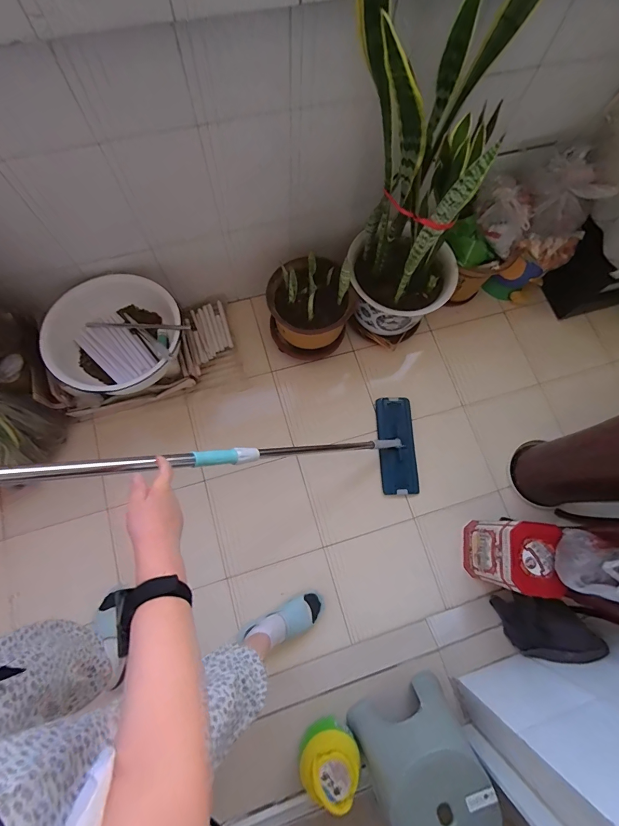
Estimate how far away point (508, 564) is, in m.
1.00
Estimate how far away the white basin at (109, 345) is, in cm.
103.6
